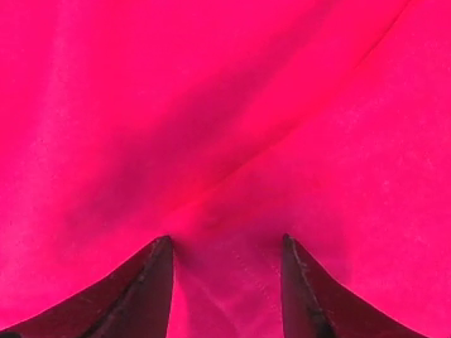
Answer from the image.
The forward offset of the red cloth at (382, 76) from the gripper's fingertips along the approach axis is 2 centimeters.
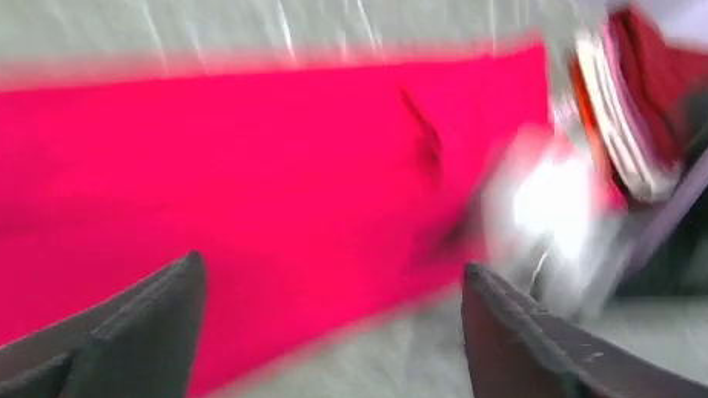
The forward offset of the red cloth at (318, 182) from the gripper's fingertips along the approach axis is 25 centimeters.
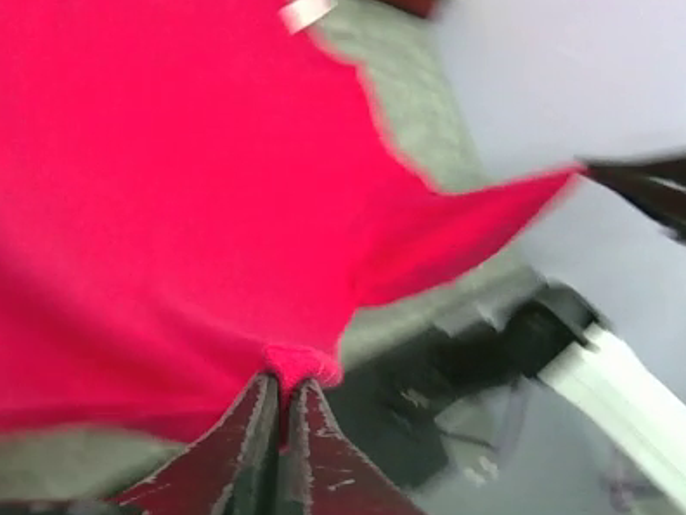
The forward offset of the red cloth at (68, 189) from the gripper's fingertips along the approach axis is 24 centimeters.
